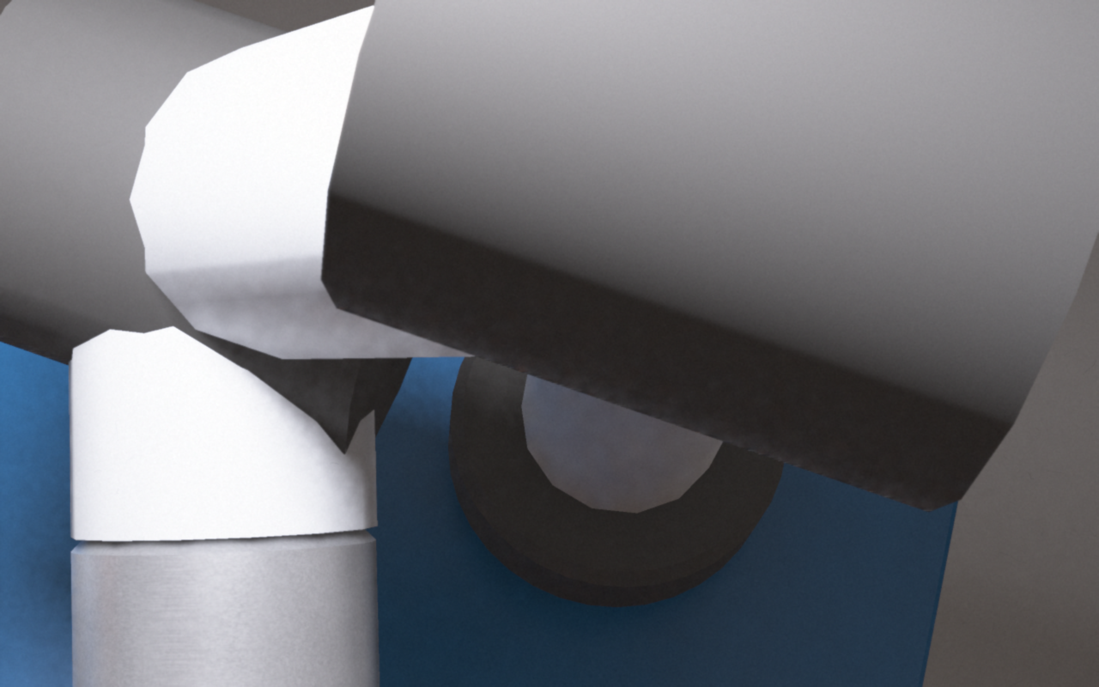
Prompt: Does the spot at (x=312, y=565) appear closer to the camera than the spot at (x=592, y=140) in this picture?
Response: no

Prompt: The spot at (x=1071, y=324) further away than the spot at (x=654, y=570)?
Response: yes

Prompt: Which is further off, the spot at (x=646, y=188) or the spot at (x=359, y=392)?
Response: spot at (x=359, y=392)

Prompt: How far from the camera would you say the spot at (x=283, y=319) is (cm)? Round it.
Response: 31

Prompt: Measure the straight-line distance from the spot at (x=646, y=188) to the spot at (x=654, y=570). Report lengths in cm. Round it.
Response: 34

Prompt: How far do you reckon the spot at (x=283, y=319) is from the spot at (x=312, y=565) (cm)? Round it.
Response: 6

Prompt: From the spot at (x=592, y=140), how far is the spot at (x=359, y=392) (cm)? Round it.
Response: 15

